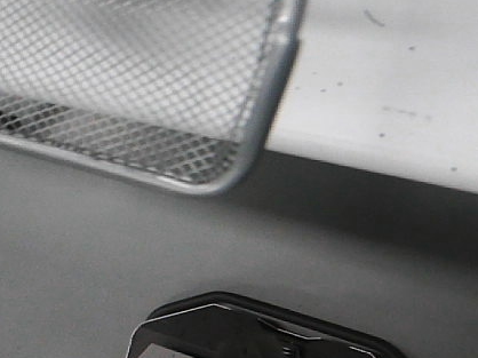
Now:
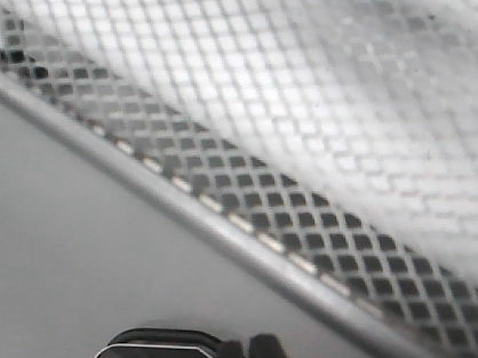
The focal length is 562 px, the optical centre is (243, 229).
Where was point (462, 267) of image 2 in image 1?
[202, 128]
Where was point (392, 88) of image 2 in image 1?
[133, 32]
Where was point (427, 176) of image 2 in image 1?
[167, 80]
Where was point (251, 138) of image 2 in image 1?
[63, 94]
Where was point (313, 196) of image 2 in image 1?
[113, 117]
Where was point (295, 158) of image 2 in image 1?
[92, 97]
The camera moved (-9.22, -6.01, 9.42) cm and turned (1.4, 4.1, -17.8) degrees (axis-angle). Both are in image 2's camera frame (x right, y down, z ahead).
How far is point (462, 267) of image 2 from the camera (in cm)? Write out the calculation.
Match in image 1: (202, 128)
Lens distortion: small
Without the rotation = (202, 128) rotated by (-1.4, -4.1, 17.8) degrees = (193, 127)
Shift in x = 193 - 462 = -269 px
Pixels from centre = 193 - 243 = -50 px
Depth = (focal length * move right - pixels from centre * move ahead) / shift = (562 * (-9.22) - (-50) * 9.42) / (-269) = (-5181.64 - (-471)) / (-269) = -4710.64 / (-269) = 17.5 cm
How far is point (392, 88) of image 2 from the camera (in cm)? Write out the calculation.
Match in image 1: (133, 32)
Lens distortion: small
Without the rotation = (133, 32) rotated by (-1.4, -4.1, 17.8) degrees = (157, 14)
Shift in x = 157 - 392 = -235 px
Pixels from centre = 157 - 243 = -86 px
Depth = (focal length * move right - pixels from centre * move ahead) / shift = (562 * (-9.22) - (-86) * 9.42) / (-235) = (-5181.64 - (-810.12)) / (-235) = -4371.52 / (-235) = 18.6 cm
